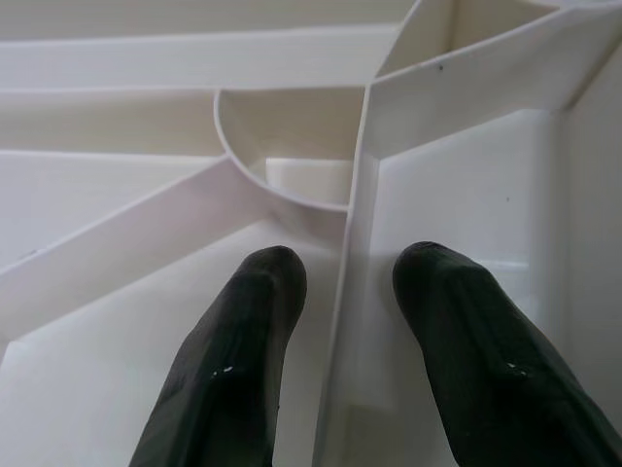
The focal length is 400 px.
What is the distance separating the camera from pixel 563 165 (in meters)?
0.11

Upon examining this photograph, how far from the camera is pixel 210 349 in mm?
62

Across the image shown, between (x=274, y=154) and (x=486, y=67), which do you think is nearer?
(x=486, y=67)

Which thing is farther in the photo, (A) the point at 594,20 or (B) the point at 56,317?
(B) the point at 56,317

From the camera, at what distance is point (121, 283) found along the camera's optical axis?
0.13 m

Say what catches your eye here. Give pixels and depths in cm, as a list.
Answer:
- thin rib [354,195]: 10.1 cm

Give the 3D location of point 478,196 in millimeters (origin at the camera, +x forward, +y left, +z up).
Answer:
(114, -46, 11)

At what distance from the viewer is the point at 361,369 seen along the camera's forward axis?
4.08 inches

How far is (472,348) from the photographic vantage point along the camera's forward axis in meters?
0.06

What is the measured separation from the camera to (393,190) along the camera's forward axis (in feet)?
0.39

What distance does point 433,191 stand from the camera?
11.6cm

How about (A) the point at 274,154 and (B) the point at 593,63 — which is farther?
(A) the point at 274,154

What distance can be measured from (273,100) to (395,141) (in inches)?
1.47

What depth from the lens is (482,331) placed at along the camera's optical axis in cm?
6.3

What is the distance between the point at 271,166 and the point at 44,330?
0.10 metres

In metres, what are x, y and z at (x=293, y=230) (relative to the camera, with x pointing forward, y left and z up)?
(0.115, 0.007, 0.002)

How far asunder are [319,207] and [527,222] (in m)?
0.06

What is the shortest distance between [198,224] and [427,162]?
0.240ft
